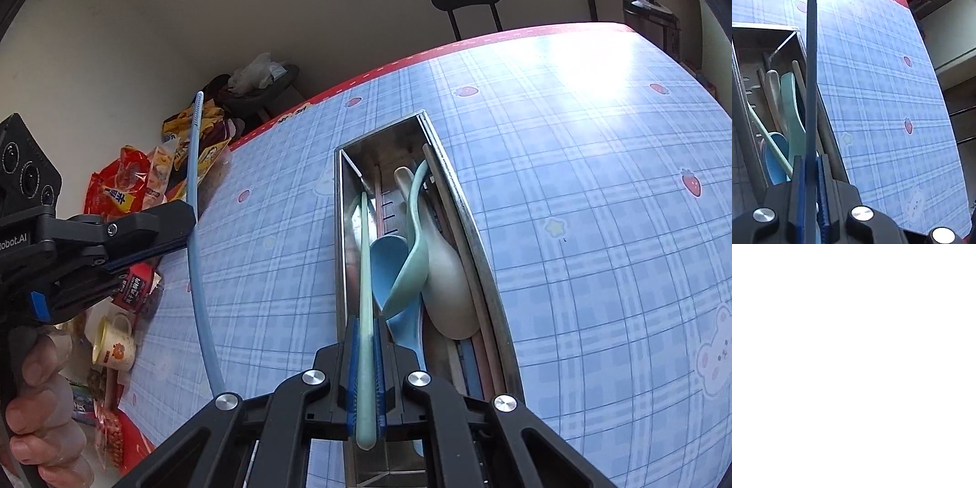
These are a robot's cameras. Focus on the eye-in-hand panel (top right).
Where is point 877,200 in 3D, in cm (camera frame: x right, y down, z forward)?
(3.6, 11.0, 35.6)

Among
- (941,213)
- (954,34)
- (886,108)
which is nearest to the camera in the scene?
(886,108)

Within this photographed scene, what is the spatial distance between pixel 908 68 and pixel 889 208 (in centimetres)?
29.5

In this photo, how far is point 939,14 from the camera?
178.9 centimetres

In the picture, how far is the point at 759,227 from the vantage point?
0.231 feet

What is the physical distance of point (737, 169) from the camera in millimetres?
231

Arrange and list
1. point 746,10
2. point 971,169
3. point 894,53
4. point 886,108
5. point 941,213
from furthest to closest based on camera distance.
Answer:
1. point 971,169
2. point 894,53
3. point 941,213
4. point 886,108
5. point 746,10

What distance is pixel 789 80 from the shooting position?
0.900 feet

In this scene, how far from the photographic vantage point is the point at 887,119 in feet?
1.404

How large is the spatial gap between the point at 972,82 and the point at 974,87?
0.233 ft

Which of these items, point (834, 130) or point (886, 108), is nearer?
point (834, 130)

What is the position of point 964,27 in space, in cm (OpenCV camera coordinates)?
(80.8, -63.9, 166.3)

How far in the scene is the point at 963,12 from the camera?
1.657 metres

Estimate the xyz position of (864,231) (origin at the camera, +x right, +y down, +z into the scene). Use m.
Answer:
(0.004, 0.034, 0.077)

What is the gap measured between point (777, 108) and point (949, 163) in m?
0.414

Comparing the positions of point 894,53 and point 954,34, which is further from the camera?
point 954,34

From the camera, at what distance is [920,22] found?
6.133ft

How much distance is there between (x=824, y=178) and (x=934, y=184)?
0.422 metres

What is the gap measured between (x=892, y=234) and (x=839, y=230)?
0.055 ft

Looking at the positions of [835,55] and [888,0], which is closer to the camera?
[835,55]

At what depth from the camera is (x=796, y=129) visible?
0.832ft

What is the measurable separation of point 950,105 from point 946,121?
6.365ft

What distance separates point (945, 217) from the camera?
1.575 ft
